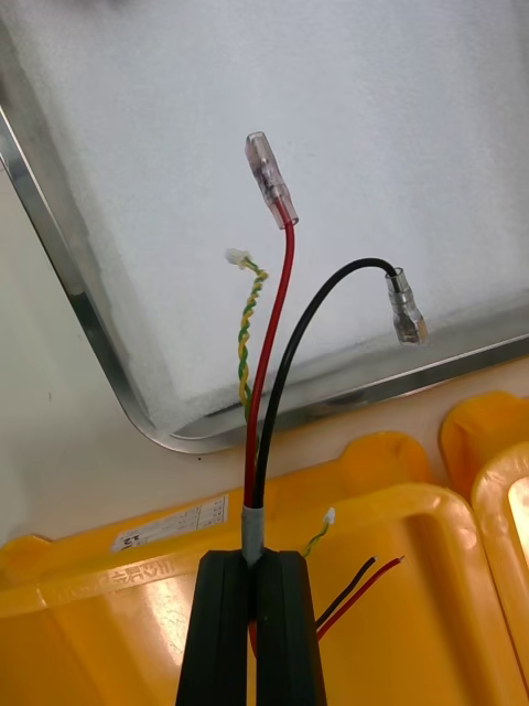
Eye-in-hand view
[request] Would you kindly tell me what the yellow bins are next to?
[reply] The yellow bins are next to a metal-rimmed tray.
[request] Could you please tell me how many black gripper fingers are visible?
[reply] Two gripper fingers.
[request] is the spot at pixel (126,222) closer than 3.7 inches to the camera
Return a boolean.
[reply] false
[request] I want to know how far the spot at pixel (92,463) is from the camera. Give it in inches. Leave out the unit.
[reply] 11
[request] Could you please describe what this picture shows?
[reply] A black gripper holds a bundle of wires with connectors on their ends, above a light surface with a metal-rimmed tray and yellow plastic bins.
